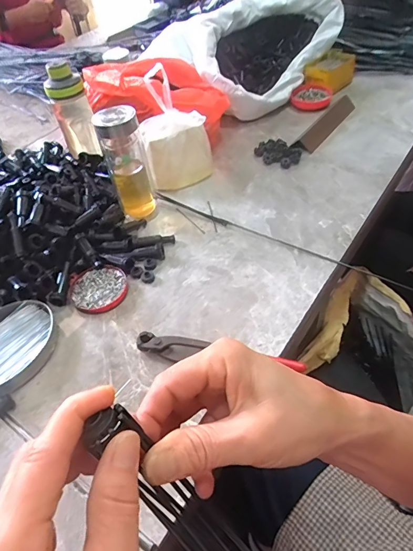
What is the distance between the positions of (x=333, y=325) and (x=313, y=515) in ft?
0.980

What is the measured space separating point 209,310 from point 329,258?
0.634 ft

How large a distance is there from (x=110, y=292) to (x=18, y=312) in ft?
0.408

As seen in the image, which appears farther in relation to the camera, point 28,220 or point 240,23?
point 240,23

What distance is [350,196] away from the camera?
655 mm

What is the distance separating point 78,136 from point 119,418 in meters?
0.673

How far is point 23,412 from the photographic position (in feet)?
1.480

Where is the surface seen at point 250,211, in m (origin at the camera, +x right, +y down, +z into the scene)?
(0.074, -0.108, 0.657)

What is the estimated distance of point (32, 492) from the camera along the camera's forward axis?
155 mm

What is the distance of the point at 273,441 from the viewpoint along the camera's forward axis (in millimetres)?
206

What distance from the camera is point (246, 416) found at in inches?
8.46

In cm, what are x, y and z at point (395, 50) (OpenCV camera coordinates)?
(45.8, -54.3, 94.8)

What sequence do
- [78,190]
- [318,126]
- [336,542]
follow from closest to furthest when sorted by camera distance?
[336,542]
[78,190]
[318,126]

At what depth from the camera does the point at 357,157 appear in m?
0.726

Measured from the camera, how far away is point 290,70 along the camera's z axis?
88.1 cm

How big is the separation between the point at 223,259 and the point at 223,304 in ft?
0.284

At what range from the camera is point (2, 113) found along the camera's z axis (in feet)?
3.347

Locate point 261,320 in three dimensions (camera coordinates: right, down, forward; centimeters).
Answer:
(7.1, 5.9, 50.6)

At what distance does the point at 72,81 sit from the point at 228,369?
670mm

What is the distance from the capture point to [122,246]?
1.970 feet

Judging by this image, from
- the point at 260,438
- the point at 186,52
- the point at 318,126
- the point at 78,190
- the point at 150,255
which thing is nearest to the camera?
the point at 260,438

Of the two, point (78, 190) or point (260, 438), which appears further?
point (78, 190)

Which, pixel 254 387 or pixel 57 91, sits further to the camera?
pixel 57 91
